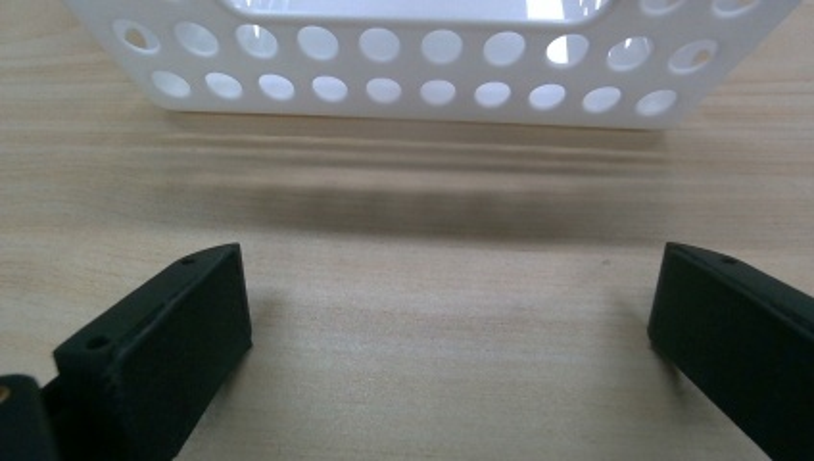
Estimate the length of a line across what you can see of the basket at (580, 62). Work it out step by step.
Physical size ≈ 14.8 cm
Edges: (119, 64), (736, 64)
Apparent size = 736 - 119 = 617 px
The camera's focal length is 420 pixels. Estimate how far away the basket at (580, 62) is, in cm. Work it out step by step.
Depth = focal length * physical size / apparent size = 420 * 14.8 / 617 = 10.1 cm
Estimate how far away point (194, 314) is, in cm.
6.8
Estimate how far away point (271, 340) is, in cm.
9.6
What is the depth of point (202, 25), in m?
0.091
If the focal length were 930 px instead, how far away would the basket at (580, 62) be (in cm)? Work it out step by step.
Depth = focal length * physical size / apparent size = 930 * 14.8 / 617 = 22.3 cm
